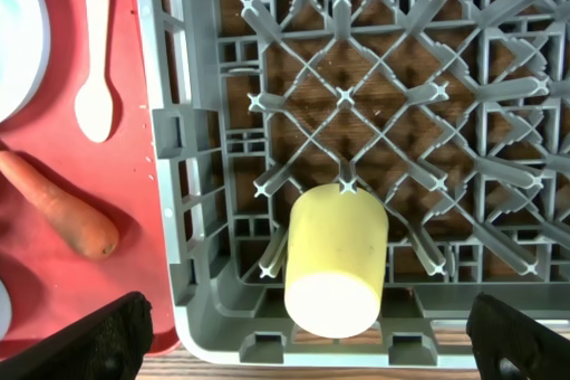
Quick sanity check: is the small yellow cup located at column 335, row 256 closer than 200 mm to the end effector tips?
Yes.
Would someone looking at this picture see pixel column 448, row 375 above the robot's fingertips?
No.
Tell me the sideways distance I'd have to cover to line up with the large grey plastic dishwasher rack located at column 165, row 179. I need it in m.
0.086 m left.
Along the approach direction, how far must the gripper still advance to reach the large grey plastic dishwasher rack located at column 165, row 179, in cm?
Around 12.3 cm.
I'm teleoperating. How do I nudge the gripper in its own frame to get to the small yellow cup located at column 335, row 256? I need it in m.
0.015 m right, 0.057 m down, 0.100 m forward.
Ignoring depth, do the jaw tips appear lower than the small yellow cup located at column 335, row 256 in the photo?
Yes.
